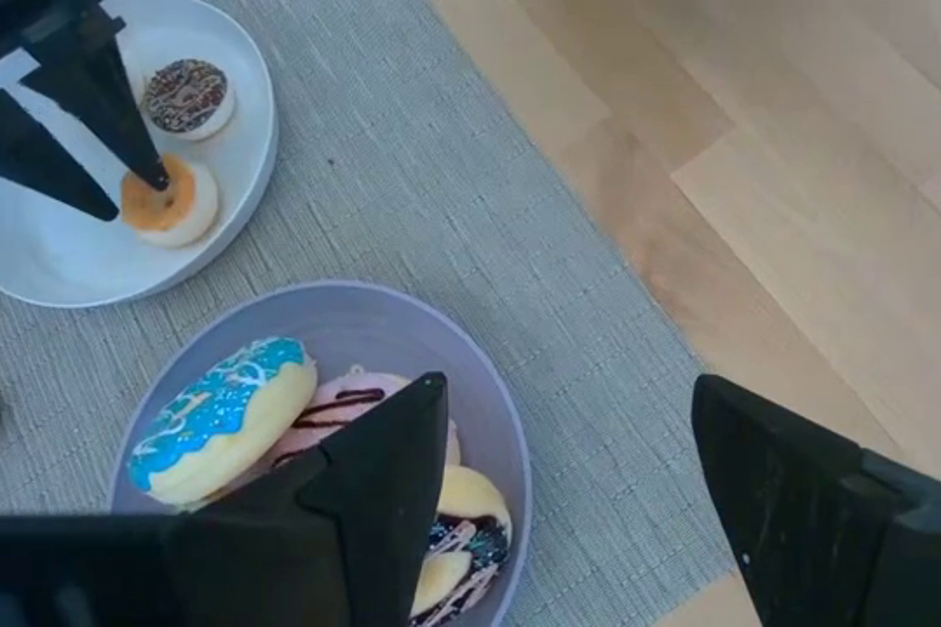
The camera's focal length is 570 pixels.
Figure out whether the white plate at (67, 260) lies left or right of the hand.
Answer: I'd say left.
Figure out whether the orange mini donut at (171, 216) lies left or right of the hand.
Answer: I'd say left.
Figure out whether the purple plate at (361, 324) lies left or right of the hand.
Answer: I'd say left.
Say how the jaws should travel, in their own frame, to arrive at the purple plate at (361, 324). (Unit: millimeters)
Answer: It's 96mm left, 51mm down and 175mm forward.
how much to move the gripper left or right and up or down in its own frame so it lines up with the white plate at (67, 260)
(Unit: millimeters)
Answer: It's 279mm left and 29mm down in the gripper's frame.
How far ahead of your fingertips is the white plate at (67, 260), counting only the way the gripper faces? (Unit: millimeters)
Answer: About 220mm along the axis.
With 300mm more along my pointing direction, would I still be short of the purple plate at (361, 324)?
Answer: no
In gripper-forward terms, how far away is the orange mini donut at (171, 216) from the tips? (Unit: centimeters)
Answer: Around 20.8cm to go.
